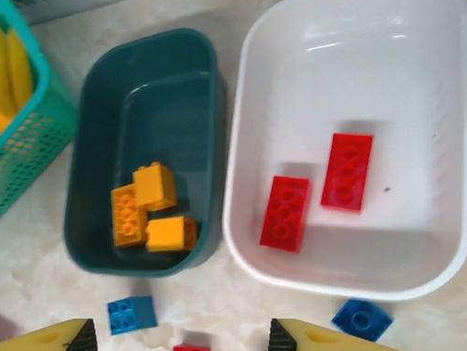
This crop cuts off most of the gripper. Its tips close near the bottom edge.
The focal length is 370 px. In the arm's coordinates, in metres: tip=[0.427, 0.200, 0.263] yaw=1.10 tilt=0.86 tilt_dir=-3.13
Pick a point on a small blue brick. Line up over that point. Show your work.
Small blue brick: at (362, 319)
Spot straight below the gripper: (323, 313)
Offset right in the picture ≈ 0.031 m
Offset up in the picture ≈ -0.004 m
Picture right, in the arm's axes = (cos(yaw), sin(yaw)) = (cos(1.10), sin(1.10)) = (0.454, 0.891)
Picture up, in the arm's axes = (-sin(yaw), cos(yaw)) = (-0.891, 0.454)
Move = offset right * picture right + offset up * picture up = 0.031 * (0.454, 0.891) + (-0.004) * (-0.891, 0.454) = (0.018, 0.026) m
New position = tip + move = (0.427, 0.200) + (0.018, 0.026) = (0.445, 0.226) m
Distance to move = sqrt(0.018^2 + 0.026^2) = 0.032 m
Lined up before the move (within 0.02 m)? 0.032 >= 0.02, so no
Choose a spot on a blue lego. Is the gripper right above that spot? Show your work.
Blue lego: at (132, 313)
Spot straight below the gripper: (323, 313)
Offset right in the picture ≈ -0.166 m
Offset up in the picture ≈ 0.001 m
Picture right, in the arm's axes = (cos(yaw), sin(yaw)) = (cos(1.10), sin(1.10)) = (0.454, 0.891)
Picture up, in the arm's axes = (-sin(yaw), cos(yaw)) = (-0.891, 0.454)
Move = offset right * picture right + offset up * picture up = -0.166 * (0.454, 0.891) + 0.001 * (-0.891, 0.454) = (-0.076, -0.147) m
New position = tip + move = (0.427, 0.200) + (-0.076, -0.147) = (0.351, 0.053) m
Distance to move = sqrt((-0.076)^2 + (-0.147)^2) = 0.165 m
Lined up (within 0.02 m)? 0.165 >= 0.02, so no
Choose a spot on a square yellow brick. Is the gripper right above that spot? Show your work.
Square yellow brick: at (153, 181)
Spot straight below the gripper: (323, 313)
Offset right in the picture ≈ -0.144 m
Offset up in the picture ≈ 0.131 m
Picture right, in the arm's axes = (cos(yaw), sin(yaw)) = (cos(1.10), sin(1.10)) = (0.454, 0.891)
Picture up, in the arm's axes = (-sin(yaw), cos(yaw)) = (-0.891, 0.454)
Move = offset right * picture right + offset up * picture up = -0.144 * (0.454, 0.891) + 0.131 * (-0.891, 0.454) = (-0.182, -0.069) m
New position = tip + move = (0.427, 0.200) + (-0.182, -0.069) = (0.245, 0.131) m
Distance to move = sqrt((-0.182)^2 + (-0.069)^2) = 0.195 m
Lined up (within 0.02 m)? 0.195 >= 0.02, so no
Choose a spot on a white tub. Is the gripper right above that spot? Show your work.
White tub: at (364, 56)
Spot straight below the gripper: (323, 313)
Offset right in the picture ≈ 0.064 m
Offset up in the picture ≈ 0.225 m
Picture right, in the arm's axes = (cos(yaw), sin(yaw)) = (cos(1.10), sin(1.10)) = (0.454, 0.891)
Picture up, in the arm's axes = (-sin(yaw), cos(yaw)) = (-0.891, 0.454)
Move = offset right * picture right + offset up * picture up = 0.064 * (0.454, 0.891) + 0.225 * (-0.891, 0.454) = (-0.171, 0.159) m
New position = tip + move = (0.427, 0.200) + (-0.171, 0.159) = (0.256, 0.359) m
Distance to move = sqrt((-0.171)^2 + 0.159^2) = 0.233 m
Lined up (within 0.02 m)? 0.233 >= 0.02, so no
